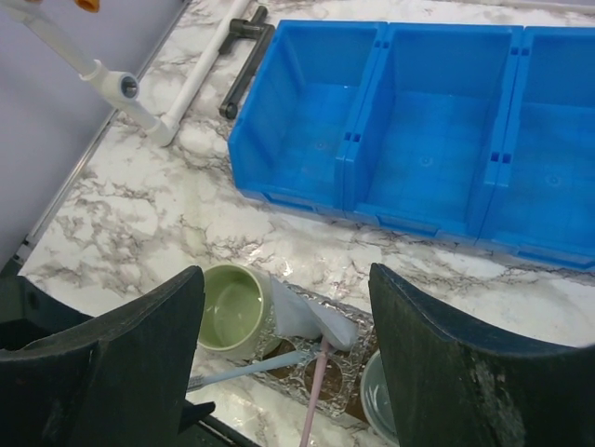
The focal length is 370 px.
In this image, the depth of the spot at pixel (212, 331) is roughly 43.0 centimetres.
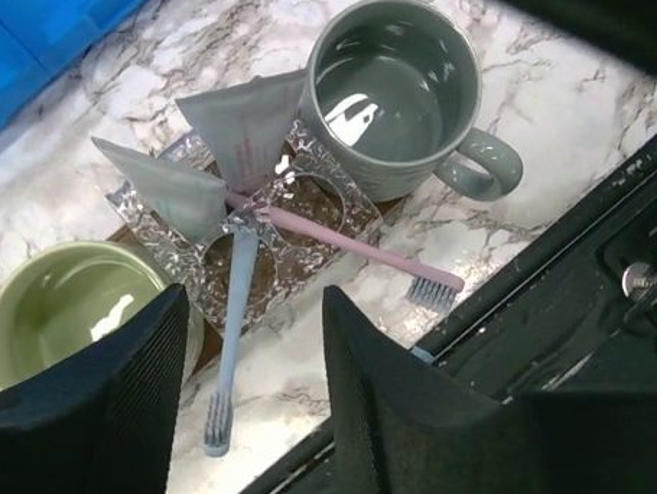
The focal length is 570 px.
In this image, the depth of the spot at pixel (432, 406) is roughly 7.4 centimetres.
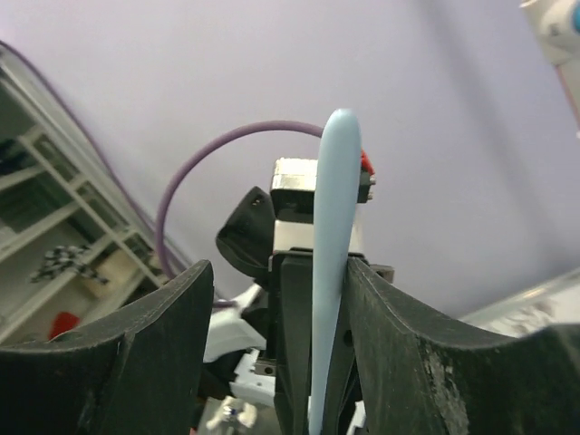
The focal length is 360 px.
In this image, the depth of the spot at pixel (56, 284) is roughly 211.3 centimetres.
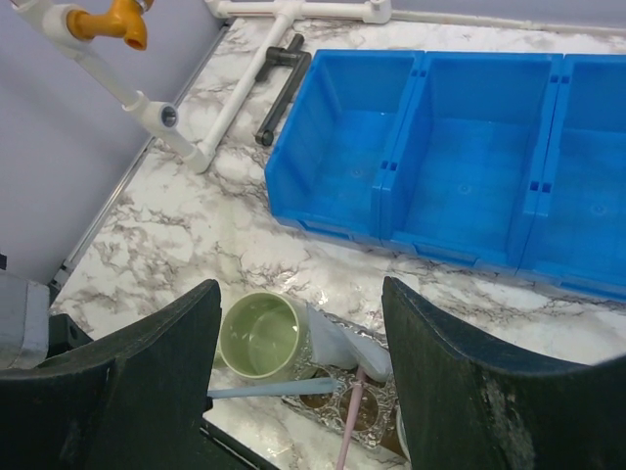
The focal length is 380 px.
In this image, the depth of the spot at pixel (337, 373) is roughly 36.2 centimetres.
